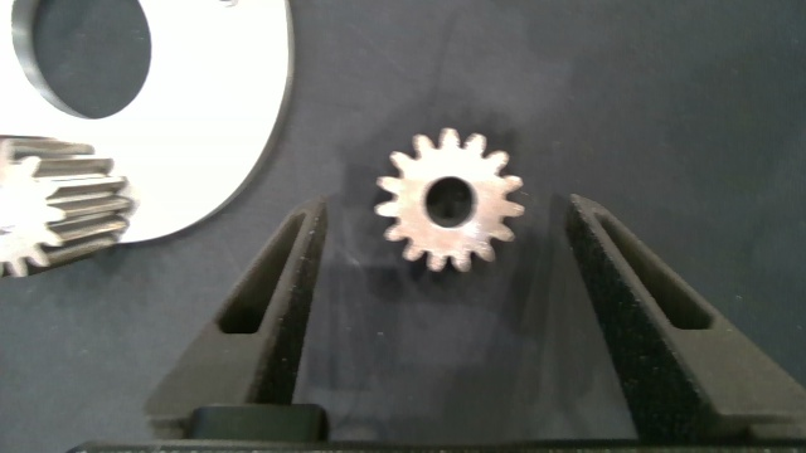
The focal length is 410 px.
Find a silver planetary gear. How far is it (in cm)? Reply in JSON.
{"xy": [66, 206], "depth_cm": 12.1}
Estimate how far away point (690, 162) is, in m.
0.135
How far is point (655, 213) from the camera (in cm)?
13.9
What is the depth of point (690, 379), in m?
0.068
